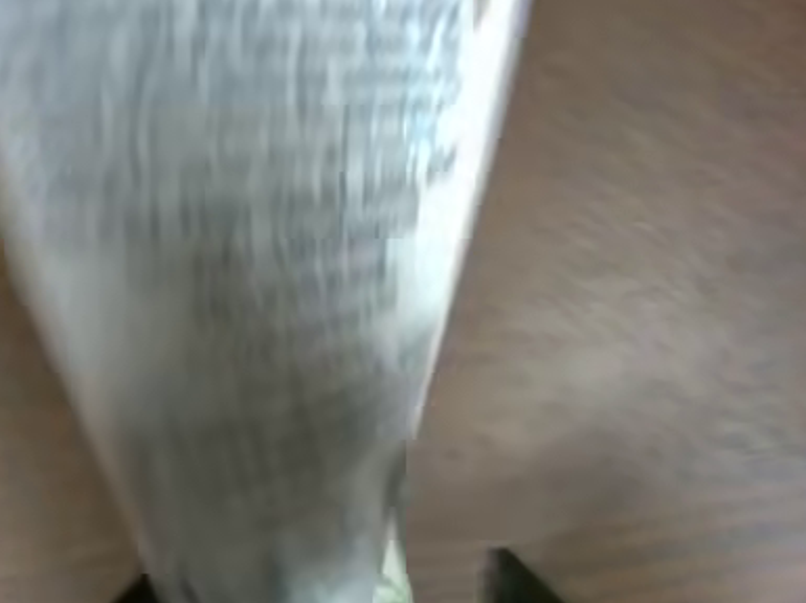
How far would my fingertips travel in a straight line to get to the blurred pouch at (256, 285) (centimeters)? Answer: I estimate 4.4 centimeters.
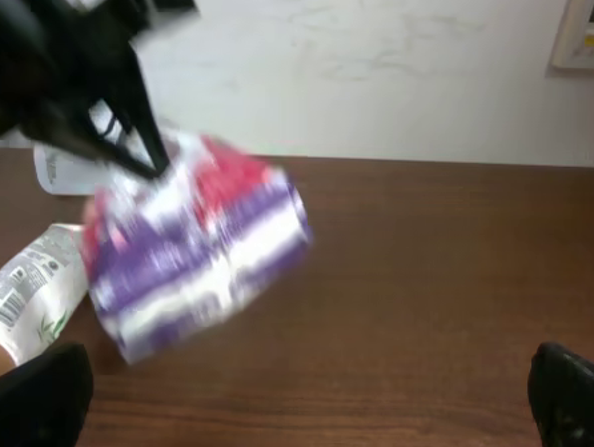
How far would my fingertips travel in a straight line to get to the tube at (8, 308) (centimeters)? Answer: I estimate 25.3 centimeters.
